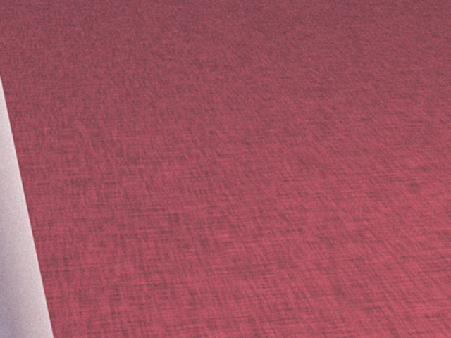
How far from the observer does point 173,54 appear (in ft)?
7.612

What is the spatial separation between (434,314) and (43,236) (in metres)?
0.518

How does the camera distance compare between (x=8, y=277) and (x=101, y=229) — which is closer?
(x=8, y=277)

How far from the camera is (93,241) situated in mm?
1410

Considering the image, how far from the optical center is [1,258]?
2.018 ft

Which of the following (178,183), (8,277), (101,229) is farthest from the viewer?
(178,183)

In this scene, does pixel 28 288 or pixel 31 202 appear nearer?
pixel 28 288

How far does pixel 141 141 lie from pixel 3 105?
1.174m

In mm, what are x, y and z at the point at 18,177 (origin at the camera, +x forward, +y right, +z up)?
(626, -118, -5)

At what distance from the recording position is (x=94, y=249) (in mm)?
1388

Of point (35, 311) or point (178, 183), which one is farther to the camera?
point (178, 183)

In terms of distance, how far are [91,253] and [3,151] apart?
30.59 inches

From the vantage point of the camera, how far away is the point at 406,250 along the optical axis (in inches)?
54.70

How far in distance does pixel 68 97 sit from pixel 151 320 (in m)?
0.887

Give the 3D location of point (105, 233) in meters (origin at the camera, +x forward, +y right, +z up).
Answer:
(1.436, -0.158, -0.085)

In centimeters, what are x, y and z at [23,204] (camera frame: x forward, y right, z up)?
(63.0, -11.6, -2.0)

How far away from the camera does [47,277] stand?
51.62 inches

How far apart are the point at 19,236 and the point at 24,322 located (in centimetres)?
5.0

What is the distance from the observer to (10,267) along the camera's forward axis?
619 mm

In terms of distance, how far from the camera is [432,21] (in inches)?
103.52

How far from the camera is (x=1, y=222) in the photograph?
612 millimetres

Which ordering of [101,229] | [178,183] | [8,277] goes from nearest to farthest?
[8,277]
[101,229]
[178,183]

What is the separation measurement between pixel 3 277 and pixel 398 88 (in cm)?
155.0
